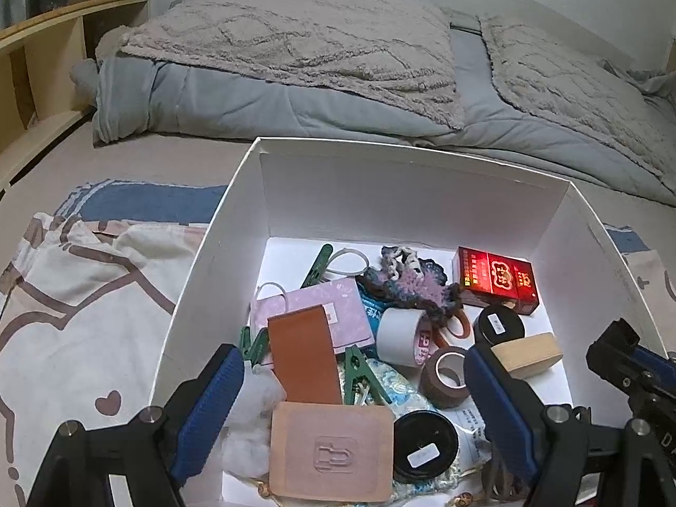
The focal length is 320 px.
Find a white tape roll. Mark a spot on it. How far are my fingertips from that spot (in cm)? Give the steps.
Where the fingertips would meet: at (350, 345), depth ≈ 13.1 cm
White tape roll: at (404, 336), depth ≈ 21.8 cm
Forward = object depth − fingertip depth = 21.8 − 13.1 = 8.7 cm
Right of the fingertips ≈ 3.7 cm
Down from the fingertips ≈ 1.7 cm
Total distance = √(forward² + right² + down²) = √(8.7² + 3.7² + 1.7²) = 9.6 cm
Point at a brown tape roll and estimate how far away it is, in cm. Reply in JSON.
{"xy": [449, 375], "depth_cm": 21.5}
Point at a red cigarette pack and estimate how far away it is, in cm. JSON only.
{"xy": [498, 279], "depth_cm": 29.2}
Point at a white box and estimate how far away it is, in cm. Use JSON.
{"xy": [208, 281], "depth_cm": 17.5}
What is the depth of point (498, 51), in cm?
61.7
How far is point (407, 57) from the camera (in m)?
0.518
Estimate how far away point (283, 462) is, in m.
0.164
